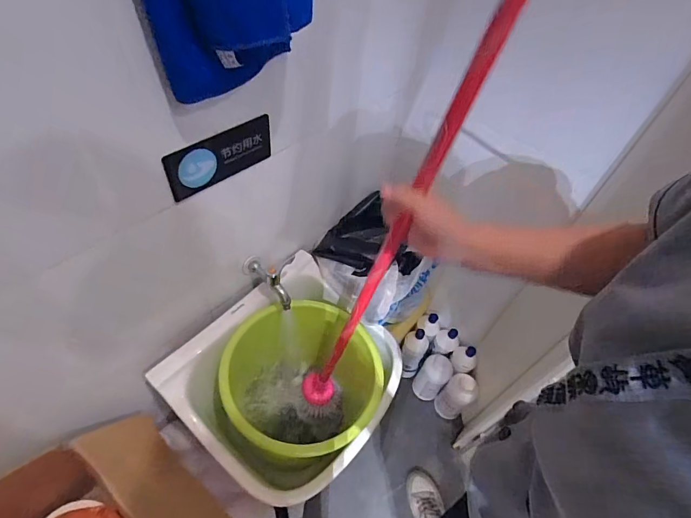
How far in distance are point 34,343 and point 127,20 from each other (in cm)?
43.1

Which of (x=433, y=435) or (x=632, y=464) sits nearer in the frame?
(x=632, y=464)

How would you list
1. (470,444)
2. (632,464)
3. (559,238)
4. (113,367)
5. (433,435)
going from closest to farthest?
(632,464) < (559,238) < (113,367) < (470,444) < (433,435)

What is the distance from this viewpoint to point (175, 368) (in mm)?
723

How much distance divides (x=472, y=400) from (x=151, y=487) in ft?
2.83

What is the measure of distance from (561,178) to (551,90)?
0.22 m

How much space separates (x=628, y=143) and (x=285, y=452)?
778mm

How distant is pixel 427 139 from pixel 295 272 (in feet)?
1.51

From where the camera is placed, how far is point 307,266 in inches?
35.77

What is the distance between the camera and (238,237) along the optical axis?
0.80m

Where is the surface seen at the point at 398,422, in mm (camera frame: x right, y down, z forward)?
(173, 536, 1265)

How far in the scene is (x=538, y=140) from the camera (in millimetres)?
680

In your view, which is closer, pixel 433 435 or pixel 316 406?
pixel 316 406

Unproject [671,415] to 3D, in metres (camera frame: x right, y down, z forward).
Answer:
(0.166, 0.080, 0.197)

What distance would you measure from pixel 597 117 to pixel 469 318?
2.361ft

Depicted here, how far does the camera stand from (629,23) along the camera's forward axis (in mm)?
481

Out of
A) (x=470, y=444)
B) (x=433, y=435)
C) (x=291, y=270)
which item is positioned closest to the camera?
(x=291, y=270)

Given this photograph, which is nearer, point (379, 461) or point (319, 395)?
point (319, 395)

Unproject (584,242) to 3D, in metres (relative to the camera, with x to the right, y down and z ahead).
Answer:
(0.257, -0.018, 0.414)

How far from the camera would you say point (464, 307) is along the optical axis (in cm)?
119.7

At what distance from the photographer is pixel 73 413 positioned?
679 millimetres

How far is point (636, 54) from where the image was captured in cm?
52.3

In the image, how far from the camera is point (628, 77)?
55.5 cm
